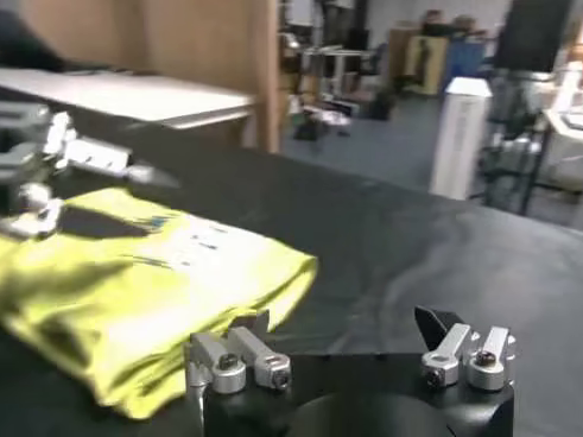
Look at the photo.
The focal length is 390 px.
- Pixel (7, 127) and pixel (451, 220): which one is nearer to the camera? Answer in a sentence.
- Between pixel (7, 127) and pixel (451, 220), the one that comes first in depth is pixel (7, 127).
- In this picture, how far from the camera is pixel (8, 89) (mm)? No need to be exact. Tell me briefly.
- Looking through the camera, pixel (8, 89) is about 1161 mm away.
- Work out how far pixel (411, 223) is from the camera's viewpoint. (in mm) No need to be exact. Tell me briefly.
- The distance from the camera to pixel (411, 223) is 508 mm.
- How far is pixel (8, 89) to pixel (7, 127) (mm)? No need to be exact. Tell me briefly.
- The distance of pixel (8, 89) from pixel (7, 127) is about 1187 mm.
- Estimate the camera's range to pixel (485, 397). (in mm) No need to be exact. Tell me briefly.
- In camera coordinates, pixel (485, 397) has a depth of 135 mm.
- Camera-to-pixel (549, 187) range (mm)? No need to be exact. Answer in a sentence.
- From the viewpoint of this photo, pixel (549, 187) is 2991 mm away.
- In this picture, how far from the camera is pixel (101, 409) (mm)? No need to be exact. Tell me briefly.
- The range from the camera to pixel (101, 409) is 253 mm.
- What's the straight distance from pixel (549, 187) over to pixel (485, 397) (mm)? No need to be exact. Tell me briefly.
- Straight-line distance, pixel (549, 187) to pixel (485, 397): 3513 mm.
